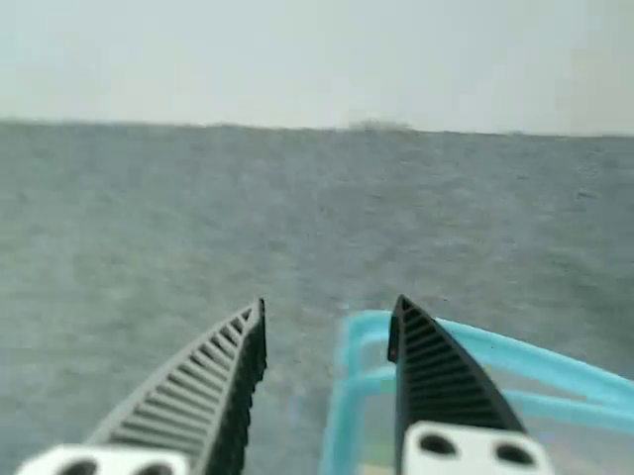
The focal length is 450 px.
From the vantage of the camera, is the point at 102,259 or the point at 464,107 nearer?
the point at 102,259

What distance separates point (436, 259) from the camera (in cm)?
31.9

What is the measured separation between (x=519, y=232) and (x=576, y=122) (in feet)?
0.500

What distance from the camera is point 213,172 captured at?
37.2cm

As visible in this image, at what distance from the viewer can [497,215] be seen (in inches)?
13.50

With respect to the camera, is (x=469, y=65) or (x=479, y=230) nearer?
(x=479, y=230)

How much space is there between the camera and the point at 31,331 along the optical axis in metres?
0.286

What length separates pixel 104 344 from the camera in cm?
28.0

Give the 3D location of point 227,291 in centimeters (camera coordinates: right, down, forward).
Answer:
(-5.8, 3.2, 30.4)

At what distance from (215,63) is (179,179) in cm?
16.0

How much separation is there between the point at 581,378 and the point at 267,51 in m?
0.386

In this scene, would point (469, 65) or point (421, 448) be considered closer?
point (421, 448)

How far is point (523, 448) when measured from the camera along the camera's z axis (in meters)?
0.075

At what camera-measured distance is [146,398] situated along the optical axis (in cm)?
8.8

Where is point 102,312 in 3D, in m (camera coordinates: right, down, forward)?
(-0.138, 0.045, 0.294)

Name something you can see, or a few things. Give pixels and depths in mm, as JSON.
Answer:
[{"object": "pouch", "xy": [516, 361], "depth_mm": 274}]

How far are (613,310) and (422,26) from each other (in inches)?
11.49

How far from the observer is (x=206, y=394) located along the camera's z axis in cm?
9.0
